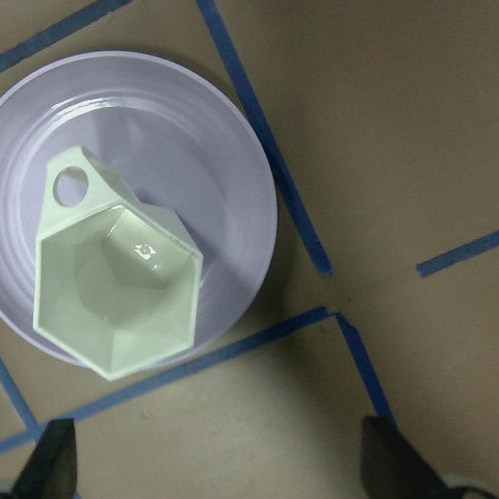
The gripper-frame move from the fingertips to the plate at (202, 135) is 0.1 centimeters left, 11.4 centimeters up and 15.1 centimeters forward.
